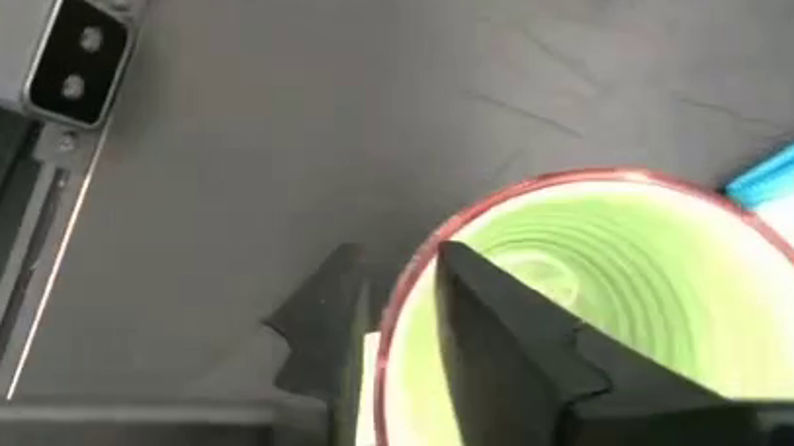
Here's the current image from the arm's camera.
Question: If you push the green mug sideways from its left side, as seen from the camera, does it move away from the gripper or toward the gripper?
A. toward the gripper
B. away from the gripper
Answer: B. away from the gripper

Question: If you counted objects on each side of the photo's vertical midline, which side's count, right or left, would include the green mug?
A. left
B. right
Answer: B. right

